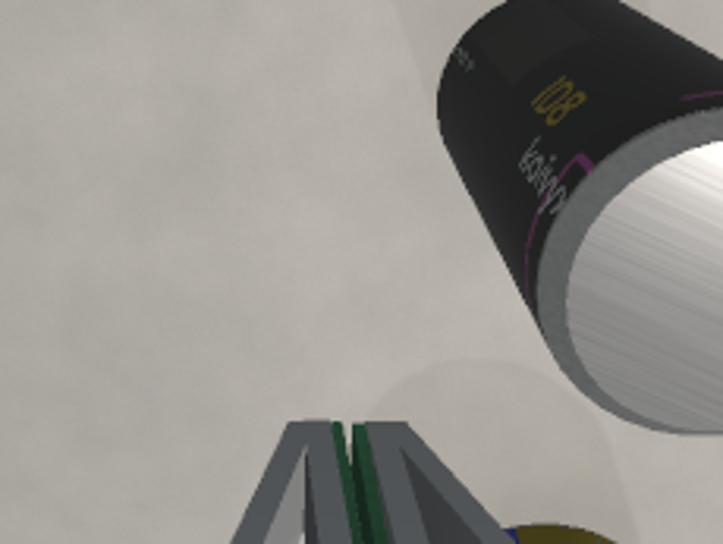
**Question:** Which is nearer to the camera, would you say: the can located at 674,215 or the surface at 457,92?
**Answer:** The can located at 674,215 is the nearer one.

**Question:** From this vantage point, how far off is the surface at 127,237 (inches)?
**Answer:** Estimated at 12.1 in.

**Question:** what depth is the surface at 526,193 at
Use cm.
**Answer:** Around 20.2 cm.

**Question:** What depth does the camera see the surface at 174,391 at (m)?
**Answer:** It's about 0.333 m away.

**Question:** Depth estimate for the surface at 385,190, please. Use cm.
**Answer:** Looks like 30.7 cm.

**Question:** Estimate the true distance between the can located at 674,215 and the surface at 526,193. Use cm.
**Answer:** That's roughly 3.0 cm.

